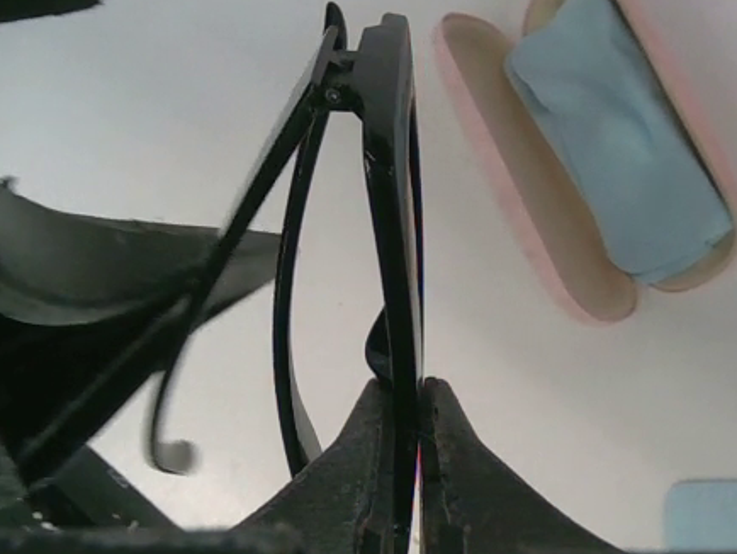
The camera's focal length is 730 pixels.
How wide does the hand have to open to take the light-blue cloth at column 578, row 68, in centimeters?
5.6 cm.
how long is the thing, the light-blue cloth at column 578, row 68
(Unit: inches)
5.2 in.
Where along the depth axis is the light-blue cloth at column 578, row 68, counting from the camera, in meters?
0.341 m.
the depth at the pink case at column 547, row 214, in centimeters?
31.7 cm.
